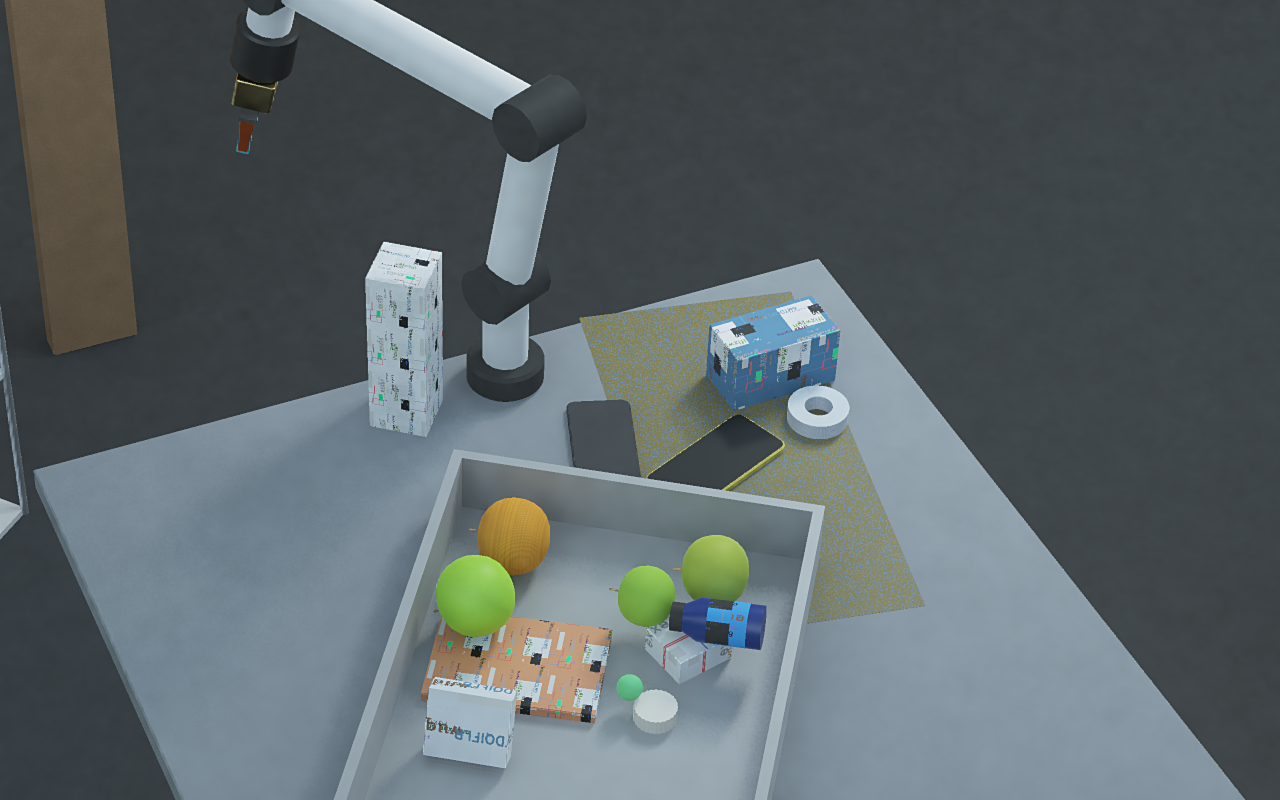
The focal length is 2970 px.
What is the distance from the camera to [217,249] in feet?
15.85

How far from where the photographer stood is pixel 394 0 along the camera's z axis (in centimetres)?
538.3

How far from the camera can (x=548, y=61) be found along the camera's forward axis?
525.9 cm

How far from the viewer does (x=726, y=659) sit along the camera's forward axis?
304.7cm

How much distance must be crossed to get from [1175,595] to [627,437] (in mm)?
1324

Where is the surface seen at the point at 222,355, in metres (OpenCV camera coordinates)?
(-0.652, -0.069, 4.637)

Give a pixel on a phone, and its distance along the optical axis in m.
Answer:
(603, 437), 3.287 m

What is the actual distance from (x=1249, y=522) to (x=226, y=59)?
1979 mm

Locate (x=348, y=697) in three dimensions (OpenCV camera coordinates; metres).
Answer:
(-0.294, 0.300, 2.995)

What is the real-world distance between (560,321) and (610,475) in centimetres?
160.1

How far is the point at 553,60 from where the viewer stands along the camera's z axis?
17.263 feet

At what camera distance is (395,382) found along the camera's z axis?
10.647ft

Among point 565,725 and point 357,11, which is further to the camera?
point 357,11

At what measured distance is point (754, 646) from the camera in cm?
299.3

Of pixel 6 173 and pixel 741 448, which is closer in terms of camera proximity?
pixel 741 448

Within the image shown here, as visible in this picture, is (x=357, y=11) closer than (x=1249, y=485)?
Yes

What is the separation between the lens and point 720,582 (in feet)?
9.95

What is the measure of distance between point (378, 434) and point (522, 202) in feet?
1.09
